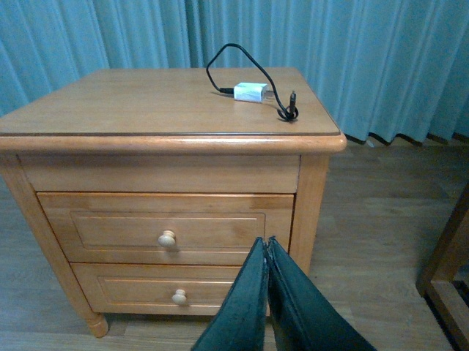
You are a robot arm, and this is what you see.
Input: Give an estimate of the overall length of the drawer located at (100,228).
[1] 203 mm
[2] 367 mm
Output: [2]
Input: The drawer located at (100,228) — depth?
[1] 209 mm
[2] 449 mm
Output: [2]
